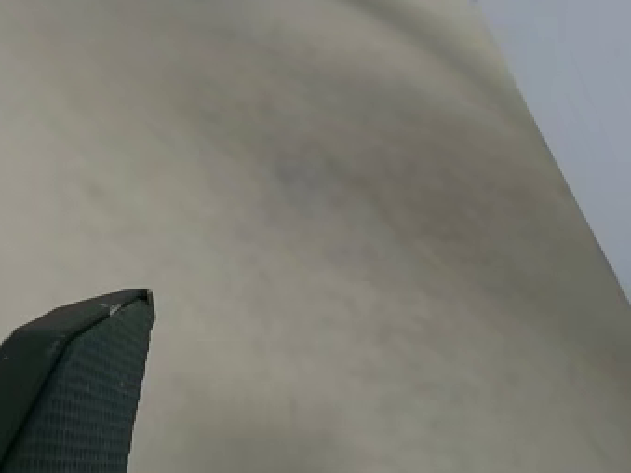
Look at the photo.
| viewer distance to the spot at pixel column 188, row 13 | 0.329 m |
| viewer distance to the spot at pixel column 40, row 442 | 0.067 m |
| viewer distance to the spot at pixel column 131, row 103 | 0.236 m |
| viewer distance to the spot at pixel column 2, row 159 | 0.186 m |
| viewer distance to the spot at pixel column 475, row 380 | 0.206 m |
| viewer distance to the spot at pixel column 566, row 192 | 0.372 m |
